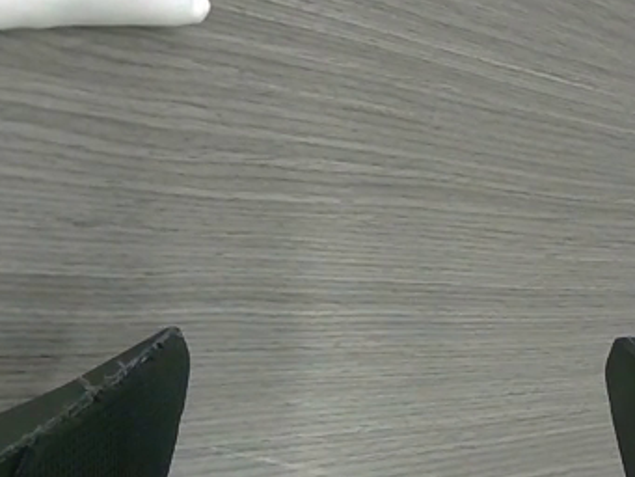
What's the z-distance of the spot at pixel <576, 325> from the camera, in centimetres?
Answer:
30.3 cm
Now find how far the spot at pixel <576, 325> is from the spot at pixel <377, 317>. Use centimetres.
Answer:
10.3 cm
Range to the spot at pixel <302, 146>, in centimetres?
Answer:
24.9 cm
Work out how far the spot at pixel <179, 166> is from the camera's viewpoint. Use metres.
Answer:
0.227 m
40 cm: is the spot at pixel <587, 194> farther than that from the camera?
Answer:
no
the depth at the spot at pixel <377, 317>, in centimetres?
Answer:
25.4 cm
